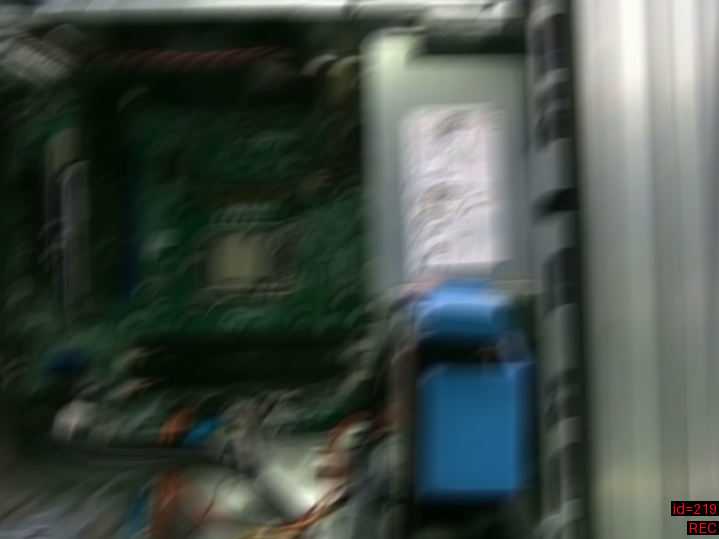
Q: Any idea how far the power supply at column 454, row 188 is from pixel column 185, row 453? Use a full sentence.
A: distance from the power supply at column 454, row 188 to pixel column 185, row 453 is roughly 227 mm
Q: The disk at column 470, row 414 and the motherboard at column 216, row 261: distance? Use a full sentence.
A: In the real scene, the disk at column 470, row 414 and the motherboard at column 216, row 261 are separated by 345 mm, point to point.
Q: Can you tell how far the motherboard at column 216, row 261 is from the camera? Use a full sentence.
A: The z-distance from the camera to the motherboard at column 216, row 261 is 451 mm.
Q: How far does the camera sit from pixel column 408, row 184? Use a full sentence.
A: Pixel column 408, row 184 has a depth from the camera of 310 mm.
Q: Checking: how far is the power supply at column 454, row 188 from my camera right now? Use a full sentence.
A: The power supply at column 454, row 188 sits 309 mm from the camera.
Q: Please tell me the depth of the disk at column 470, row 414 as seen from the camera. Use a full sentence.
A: From the viewpoint of this photo, the disk at column 470, row 414 is 129 mm away.
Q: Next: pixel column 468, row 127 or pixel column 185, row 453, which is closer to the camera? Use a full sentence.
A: For pixel column 468, row 127 versus pixel column 185, row 453, closer to the camera is pixel column 468, row 127.
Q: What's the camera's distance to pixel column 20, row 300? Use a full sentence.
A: From the viewpoint of this photo, pixel column 20, row 300 is 457 mm away.
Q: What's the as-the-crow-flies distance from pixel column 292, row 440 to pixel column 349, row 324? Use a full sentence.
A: Pixel column 349, row 324 lies at a distance from pixel column 292, row 440 of about 88 mm.
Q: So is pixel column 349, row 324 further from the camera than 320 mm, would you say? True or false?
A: True
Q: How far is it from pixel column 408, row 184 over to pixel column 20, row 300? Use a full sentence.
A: The Euclidean distance from pixel column 408, row 184 to pixel column 20, row 300 measures 300 mm.
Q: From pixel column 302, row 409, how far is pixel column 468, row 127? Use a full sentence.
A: Taking depth into account, pixel column 302, row 409 and pixel column 468, row 127 are 236 mm apart.
